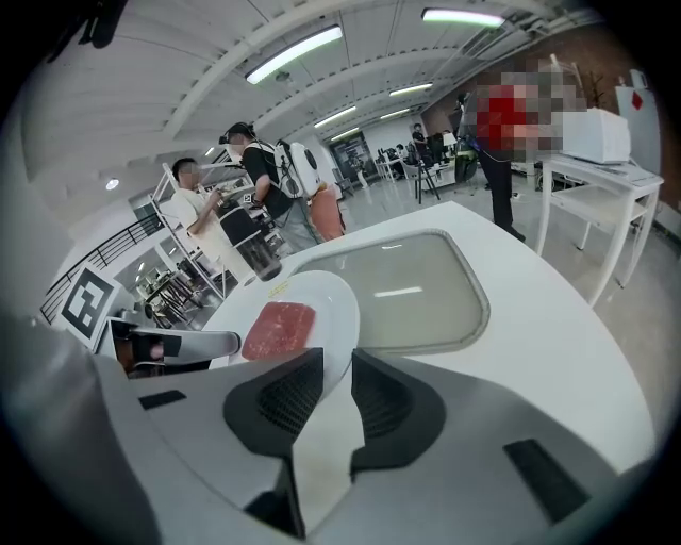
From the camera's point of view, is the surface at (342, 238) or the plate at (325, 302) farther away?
The surface at (342, 238).
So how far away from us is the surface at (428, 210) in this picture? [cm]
~40.4 centimetres.
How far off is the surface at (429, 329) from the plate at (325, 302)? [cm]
~11.9 centimetres.
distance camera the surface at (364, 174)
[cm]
~507.7 centimetres.
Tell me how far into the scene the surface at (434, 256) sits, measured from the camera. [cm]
~24.8 centimetres.
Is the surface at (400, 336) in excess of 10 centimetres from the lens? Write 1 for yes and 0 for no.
1
